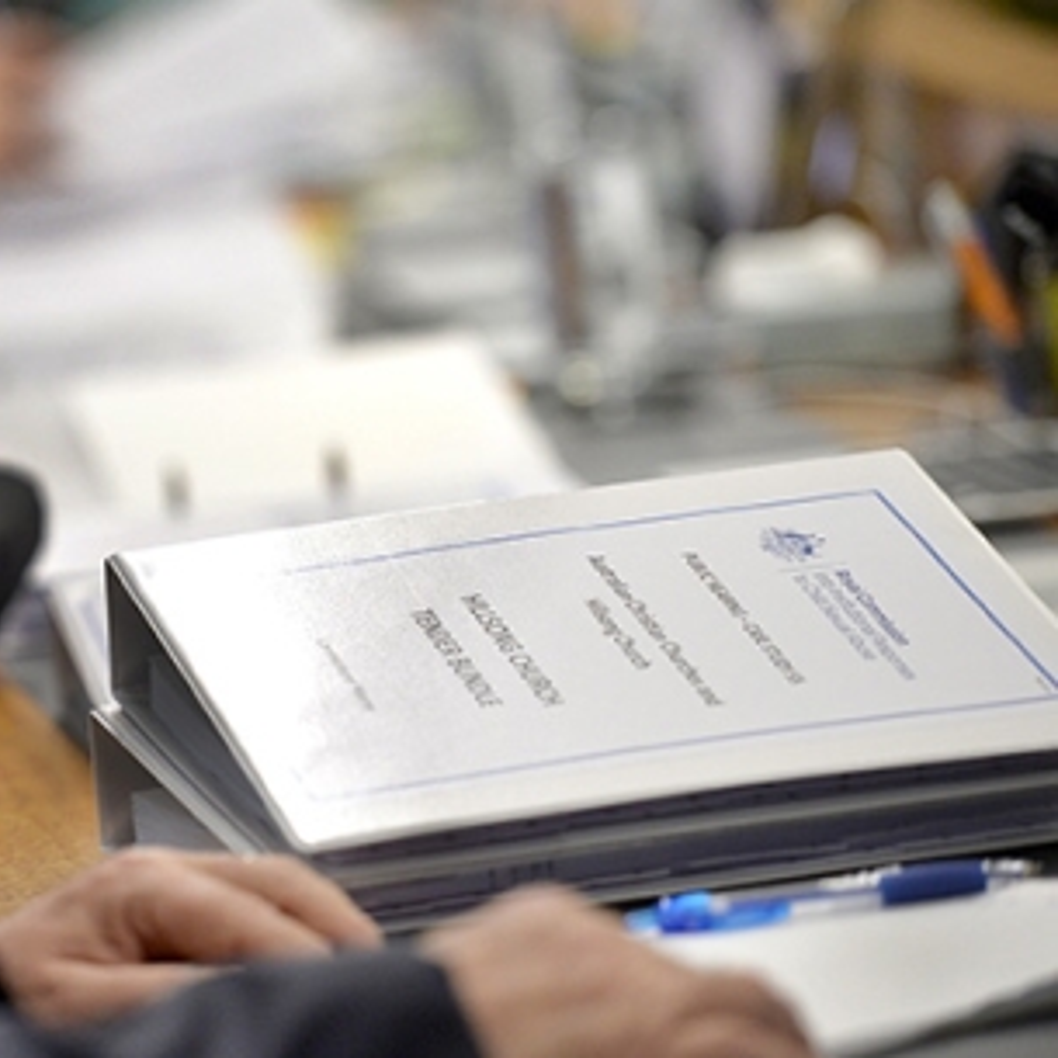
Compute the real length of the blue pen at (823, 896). 0.13 meters
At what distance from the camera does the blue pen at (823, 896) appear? 1.32 meters
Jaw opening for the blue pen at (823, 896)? 0.01 meters
